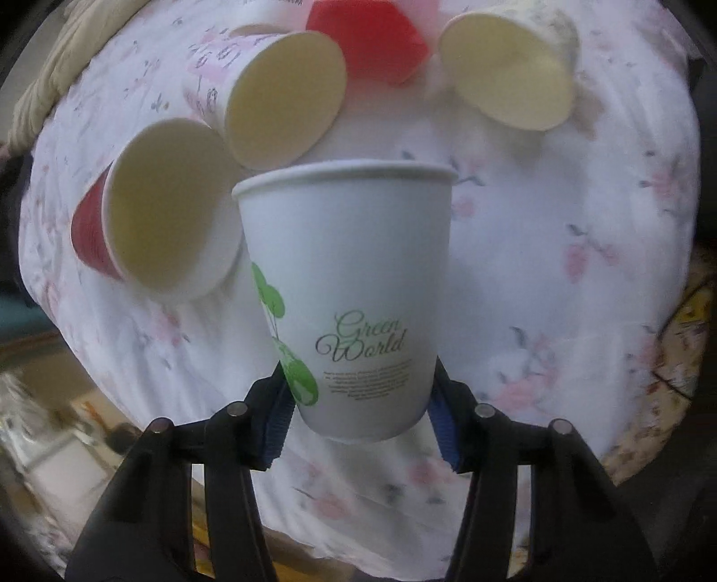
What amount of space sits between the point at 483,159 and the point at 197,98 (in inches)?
5.55

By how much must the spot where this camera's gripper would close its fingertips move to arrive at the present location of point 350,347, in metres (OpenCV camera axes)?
(-0.002, -0.020, -0.062)

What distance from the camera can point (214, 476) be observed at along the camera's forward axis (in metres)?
0.049

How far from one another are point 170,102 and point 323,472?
285 mm

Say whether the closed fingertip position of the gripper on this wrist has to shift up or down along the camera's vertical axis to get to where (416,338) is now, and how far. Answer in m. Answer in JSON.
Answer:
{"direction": "up", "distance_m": 0.021}

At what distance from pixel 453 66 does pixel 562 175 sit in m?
0.081

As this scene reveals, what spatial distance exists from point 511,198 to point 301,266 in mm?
114

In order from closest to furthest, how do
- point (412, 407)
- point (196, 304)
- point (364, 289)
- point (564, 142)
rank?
1. point (364, 289)
2. point (412, 407)
3. point (564, 142)
4. point (196, 304)

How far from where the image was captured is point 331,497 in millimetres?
132

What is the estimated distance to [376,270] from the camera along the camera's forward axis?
6.2 centimetres

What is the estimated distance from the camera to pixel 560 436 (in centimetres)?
5.8

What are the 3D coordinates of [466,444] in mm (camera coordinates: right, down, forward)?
(31, 46, 67)

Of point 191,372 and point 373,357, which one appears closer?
point 373,357

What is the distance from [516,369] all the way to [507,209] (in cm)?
8.1

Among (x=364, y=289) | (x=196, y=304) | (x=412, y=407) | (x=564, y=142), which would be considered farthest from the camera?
(x=196, y=304)

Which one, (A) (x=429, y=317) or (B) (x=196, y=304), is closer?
(A) (x=429, y=317)

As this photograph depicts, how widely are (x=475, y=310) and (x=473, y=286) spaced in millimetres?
12

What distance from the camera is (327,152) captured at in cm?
13.0

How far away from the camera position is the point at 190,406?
5.86 inches

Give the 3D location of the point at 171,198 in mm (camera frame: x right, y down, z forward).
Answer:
(-81, -38, 94)

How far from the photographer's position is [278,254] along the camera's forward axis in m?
0.063

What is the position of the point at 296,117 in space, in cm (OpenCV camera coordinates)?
(-2.8, -7.6, 10.3)

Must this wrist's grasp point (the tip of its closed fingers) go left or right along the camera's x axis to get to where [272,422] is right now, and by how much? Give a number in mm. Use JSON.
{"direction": "left", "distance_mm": 28}

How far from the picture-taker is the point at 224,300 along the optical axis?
143 mm

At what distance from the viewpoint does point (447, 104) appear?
0.120 meters

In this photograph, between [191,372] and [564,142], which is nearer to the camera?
[564,142]

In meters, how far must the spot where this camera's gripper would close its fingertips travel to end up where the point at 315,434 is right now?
0.054
